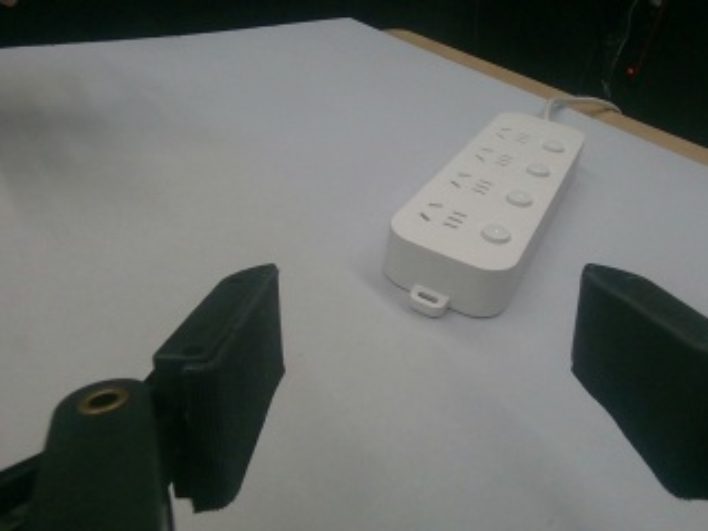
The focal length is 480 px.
Question: Say the depth of point column 182, row 363. In m, please. Answer in a sentence.
Answer: The camera is separated from point column 182, row 363 by 0.07 meters.

Question: From this vantage point, how far off is point column 487, row 461 in m? Answer in a sentence.
Answer: In this image, the depth of point column 487, row 461 is roughly 0.18 meters.

Question: Point column 34, row 164 is it farther from camera than point column 105, row 29?
Answer: No.

Question: So how far away from us is point column 7, row 399 in this picture in m? Answer in a sentence.
Answer: The z-distance from the camera to point column 7, row 399 is 0.19 meters.

